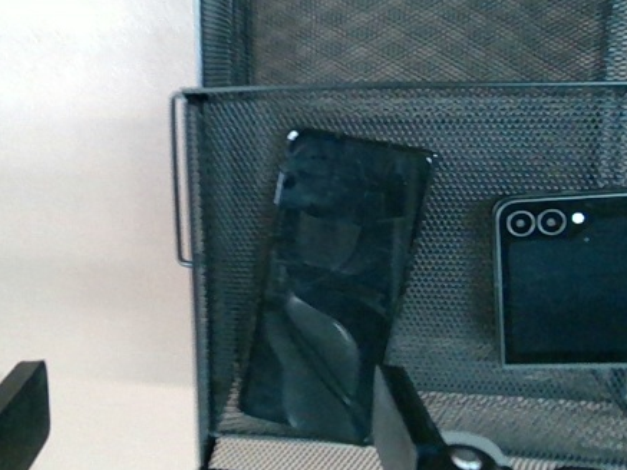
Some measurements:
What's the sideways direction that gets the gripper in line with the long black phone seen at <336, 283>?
right
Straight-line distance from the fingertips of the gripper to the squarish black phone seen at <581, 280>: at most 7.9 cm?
Nope
